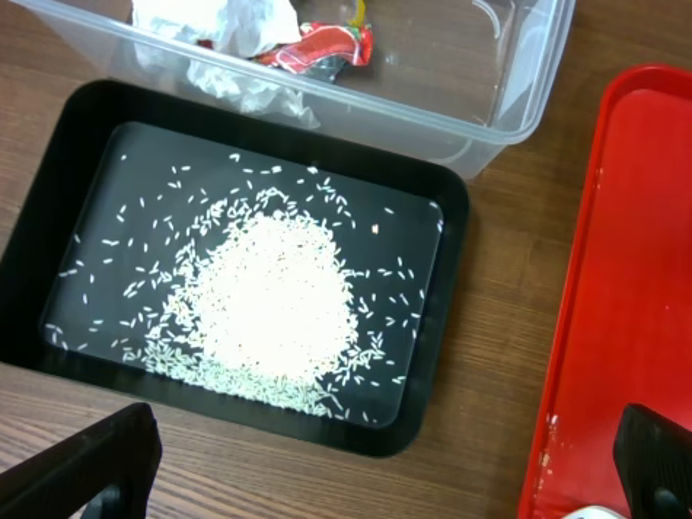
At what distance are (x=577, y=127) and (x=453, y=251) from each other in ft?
0.489

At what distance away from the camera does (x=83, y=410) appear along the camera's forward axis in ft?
1.074

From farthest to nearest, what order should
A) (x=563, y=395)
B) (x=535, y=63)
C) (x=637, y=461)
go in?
(x=563, y=395), (x=535, y=63), (x=637, y=461)

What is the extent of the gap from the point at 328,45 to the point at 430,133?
13.3cm

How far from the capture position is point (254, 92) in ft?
1.025

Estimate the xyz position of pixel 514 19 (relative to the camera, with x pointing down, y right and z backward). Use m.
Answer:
(-0.193, 0.136, -0.368)

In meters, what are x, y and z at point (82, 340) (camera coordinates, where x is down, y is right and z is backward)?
(0.055, -0.177, -0.336)

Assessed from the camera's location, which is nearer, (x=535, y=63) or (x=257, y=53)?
(x=535, y=63)

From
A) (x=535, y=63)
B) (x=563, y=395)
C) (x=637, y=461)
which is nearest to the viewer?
(x=637, y=461)

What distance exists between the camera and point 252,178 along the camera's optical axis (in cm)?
34.9

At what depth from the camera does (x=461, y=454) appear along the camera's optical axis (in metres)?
0.314

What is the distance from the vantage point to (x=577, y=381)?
318 mm

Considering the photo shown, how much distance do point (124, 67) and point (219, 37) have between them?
70 millimetres

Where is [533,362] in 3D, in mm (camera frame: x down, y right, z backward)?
(73, 133, -323)

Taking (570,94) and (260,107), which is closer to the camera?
(260,107)

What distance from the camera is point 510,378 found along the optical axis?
0.322 meters

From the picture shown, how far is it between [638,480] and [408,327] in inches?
9.68

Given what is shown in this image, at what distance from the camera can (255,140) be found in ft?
1.122

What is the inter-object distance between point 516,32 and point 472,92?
0.060 metres

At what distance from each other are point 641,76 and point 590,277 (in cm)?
16.7

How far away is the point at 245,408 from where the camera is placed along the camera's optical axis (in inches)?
12.57

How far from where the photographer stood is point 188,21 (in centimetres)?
31.4

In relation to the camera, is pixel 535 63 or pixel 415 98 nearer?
pixel 535 63
